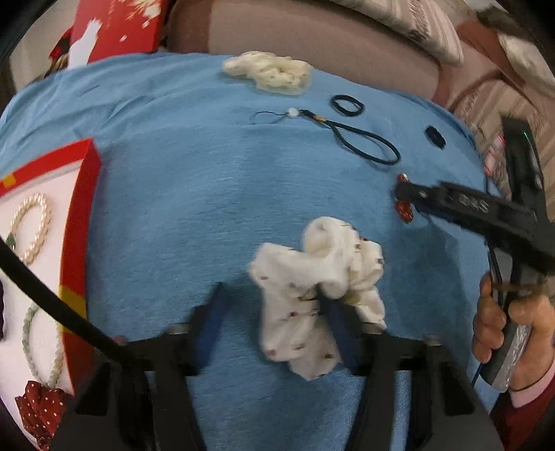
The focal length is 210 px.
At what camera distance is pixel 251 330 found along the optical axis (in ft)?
0.363

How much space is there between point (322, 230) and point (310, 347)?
0.199 feet

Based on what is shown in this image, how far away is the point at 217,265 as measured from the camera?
0.123 m

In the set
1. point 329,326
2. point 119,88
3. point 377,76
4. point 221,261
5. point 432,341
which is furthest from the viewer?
point 377,76

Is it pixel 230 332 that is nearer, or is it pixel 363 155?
pixel 230 332

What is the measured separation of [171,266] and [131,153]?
0.363 feet

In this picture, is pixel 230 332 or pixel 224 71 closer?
pixel 230 332

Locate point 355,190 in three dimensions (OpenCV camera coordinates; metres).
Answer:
(0.071, -0.037, 0.179)

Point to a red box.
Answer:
(76, 222)

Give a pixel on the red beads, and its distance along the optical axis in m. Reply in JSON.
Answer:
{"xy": [404, 208], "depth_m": 0.181}

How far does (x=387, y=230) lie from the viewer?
168 millimetres

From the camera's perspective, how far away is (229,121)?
184mm

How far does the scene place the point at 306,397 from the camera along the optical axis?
9.6 centimetres

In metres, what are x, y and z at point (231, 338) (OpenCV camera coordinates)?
(-0.025, 0.059, 0.106)

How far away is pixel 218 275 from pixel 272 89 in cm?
23.7

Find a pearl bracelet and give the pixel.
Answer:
(33, 226)

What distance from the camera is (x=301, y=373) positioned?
0.313 feet

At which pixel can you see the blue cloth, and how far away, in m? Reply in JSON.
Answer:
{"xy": [194, 194], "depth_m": 0.140}

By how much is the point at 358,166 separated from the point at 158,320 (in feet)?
0.694

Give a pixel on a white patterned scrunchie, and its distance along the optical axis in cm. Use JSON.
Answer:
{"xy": [290, 277], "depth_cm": 9.8}

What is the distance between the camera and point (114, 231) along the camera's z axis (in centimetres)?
11.5

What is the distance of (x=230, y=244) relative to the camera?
0.132 metres

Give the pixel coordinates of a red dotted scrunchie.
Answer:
(38, 413)
